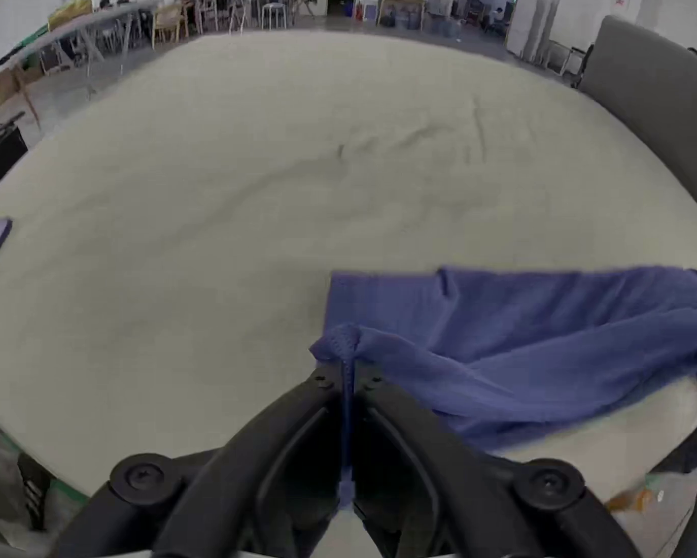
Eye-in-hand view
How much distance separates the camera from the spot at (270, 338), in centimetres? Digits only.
19.9
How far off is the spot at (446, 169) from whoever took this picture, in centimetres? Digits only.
33.5
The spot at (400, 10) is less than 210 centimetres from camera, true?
no
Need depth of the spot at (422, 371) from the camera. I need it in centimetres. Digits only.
16.8
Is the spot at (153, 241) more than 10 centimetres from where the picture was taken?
yes
